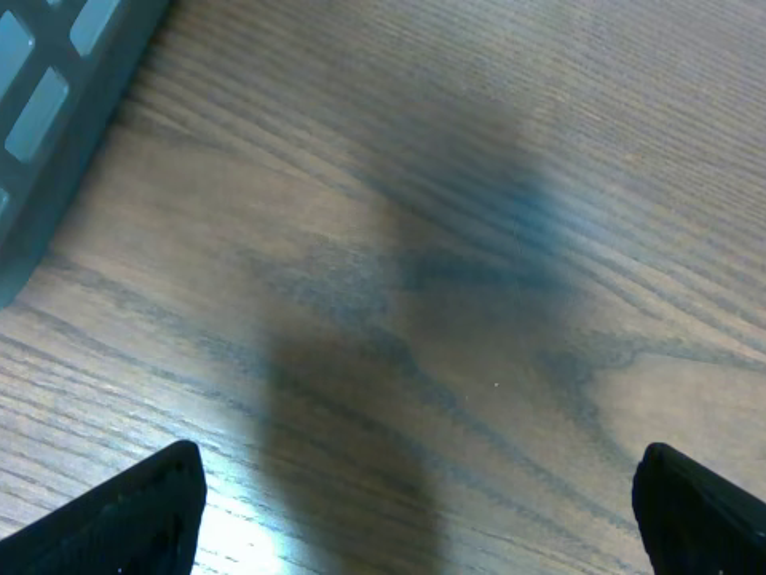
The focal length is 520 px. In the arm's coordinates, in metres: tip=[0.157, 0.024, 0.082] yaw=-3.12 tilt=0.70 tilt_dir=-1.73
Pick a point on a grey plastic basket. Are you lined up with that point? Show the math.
Grey plastic basket: at (16, 64)
Going straight down, the gripper lands at: (373, 442)
Gap right in the picture ≈ -0.099 m
Gap up in the picture ≈ 0.096 m
Picture right, in the arm's axes = (cos(yaw), sin(yaw)) = (cos(-3.12), sin(-3.12)) = (-1.000, -0.022)
Picture up, in the arm's axes = (-sin(yaw), cos(yaw)) = (0.022, -1.000)
Move = gap right × picture right + gap up × picture up = -0.099 × (-1.000, -0.022) + 0.096 × (0.022, -1.000) = (0.101, -0.094) m
Target = tip + move = (0.157, 0.024) + (0.101, -0.094) = (0.258, -0.070) m
Length of the move = √(0.101² + (-0.094)²) = 0.138 m
Lined up (within 0.02 m)? 0.138 ≥ 0.02, so no
